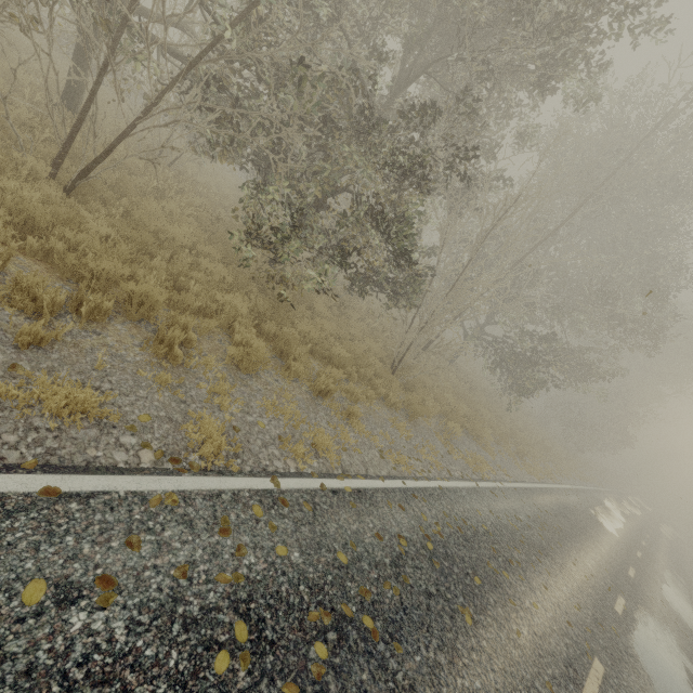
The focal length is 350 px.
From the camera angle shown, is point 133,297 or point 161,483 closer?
point 161,483

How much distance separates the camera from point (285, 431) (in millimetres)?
5613

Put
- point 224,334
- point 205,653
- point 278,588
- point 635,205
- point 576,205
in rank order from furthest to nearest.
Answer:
point 635,205
point 576,205
point 224,334
point 278,588
point 205,653

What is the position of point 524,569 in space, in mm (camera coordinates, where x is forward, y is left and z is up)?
(6973, -3584, -4478)

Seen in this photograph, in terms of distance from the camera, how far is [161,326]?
4875 mm

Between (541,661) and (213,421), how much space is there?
19.1ft

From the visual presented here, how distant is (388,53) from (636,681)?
13747mm

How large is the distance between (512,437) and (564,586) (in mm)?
12276

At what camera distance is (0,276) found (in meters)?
4.19

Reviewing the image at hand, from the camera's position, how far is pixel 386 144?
8297mm

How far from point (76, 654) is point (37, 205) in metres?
5.76

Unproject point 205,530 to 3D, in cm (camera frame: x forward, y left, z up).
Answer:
(325, 133, -172)

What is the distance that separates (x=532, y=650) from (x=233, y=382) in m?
5.99

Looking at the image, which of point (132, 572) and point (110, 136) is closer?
point (132, 572)

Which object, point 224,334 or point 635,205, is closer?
point 224,334

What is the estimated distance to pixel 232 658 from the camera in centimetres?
258

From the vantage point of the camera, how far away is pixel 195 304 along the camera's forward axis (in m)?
6.59

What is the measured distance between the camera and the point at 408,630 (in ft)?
12.6

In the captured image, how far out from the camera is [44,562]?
2.33m

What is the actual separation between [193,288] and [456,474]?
7.79 m

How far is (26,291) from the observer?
13.1ft

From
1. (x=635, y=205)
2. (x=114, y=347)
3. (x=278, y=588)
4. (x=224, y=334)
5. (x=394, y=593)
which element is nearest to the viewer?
(x=278, y=588)

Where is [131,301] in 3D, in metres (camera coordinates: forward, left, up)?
(5.32, 3.30, 0.69)
